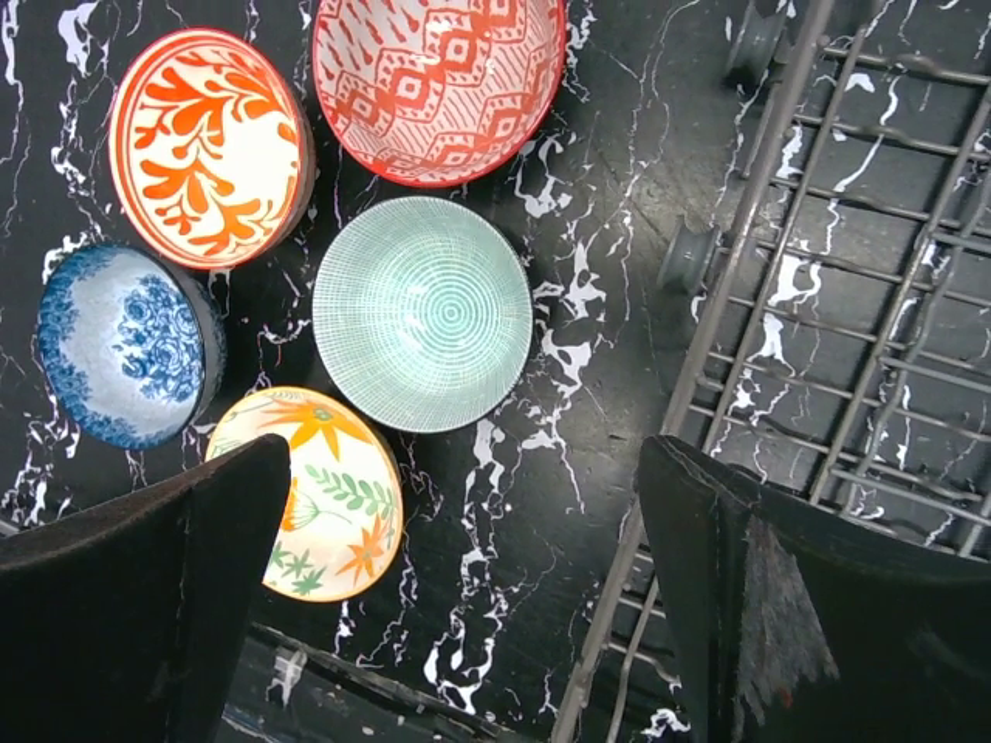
Operator: Looking at this frame, should the TCP go left to align with the teal bowl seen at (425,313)?
Robot: yes
Operator: Camera-to-teal bowl range? Tell me briefly.
Robot: Somewhere near 32.4 centimeters.
